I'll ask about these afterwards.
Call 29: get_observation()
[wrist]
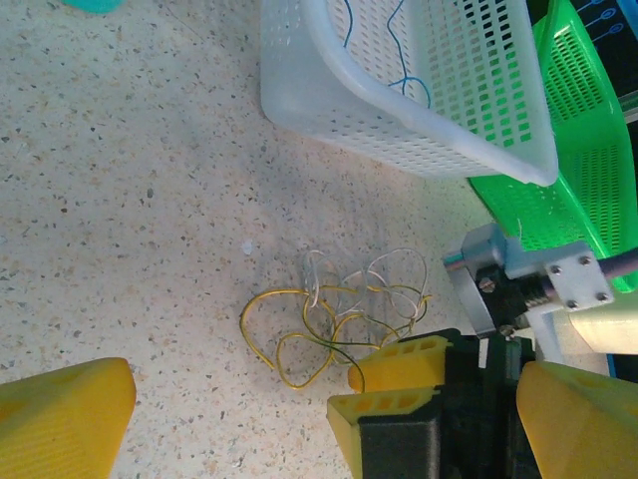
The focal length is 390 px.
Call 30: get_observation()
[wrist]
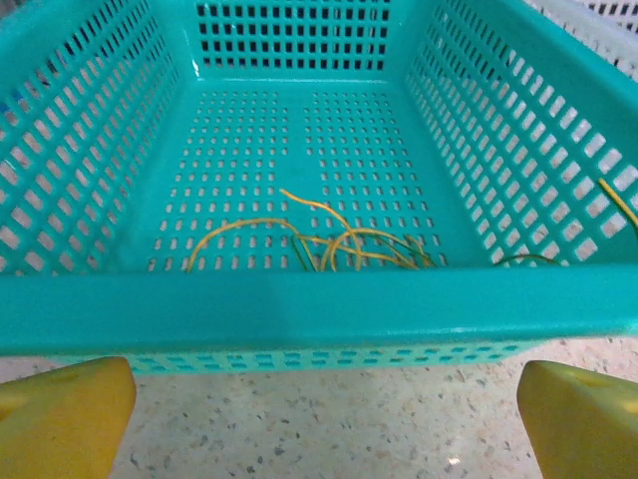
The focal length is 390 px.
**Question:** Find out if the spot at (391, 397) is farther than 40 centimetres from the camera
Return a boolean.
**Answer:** False

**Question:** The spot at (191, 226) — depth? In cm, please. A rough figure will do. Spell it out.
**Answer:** Twenty-three centimetres

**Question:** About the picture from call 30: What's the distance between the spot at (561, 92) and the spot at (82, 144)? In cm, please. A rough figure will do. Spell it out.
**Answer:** Twenty-three centimetres

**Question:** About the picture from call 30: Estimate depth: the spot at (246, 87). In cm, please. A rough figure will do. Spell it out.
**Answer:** Thirty-four centimetres

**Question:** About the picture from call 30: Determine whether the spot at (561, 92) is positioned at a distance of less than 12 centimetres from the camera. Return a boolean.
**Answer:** False

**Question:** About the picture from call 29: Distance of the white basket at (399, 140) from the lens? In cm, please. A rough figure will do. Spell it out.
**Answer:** Twenty-six centimetres

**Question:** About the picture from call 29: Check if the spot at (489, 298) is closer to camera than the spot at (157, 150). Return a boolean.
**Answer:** True

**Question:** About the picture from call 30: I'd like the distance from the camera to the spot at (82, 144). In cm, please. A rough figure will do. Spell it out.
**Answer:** Nineteen centimetres

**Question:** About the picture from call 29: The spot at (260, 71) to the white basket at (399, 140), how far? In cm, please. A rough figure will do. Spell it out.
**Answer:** Eleven centimetres

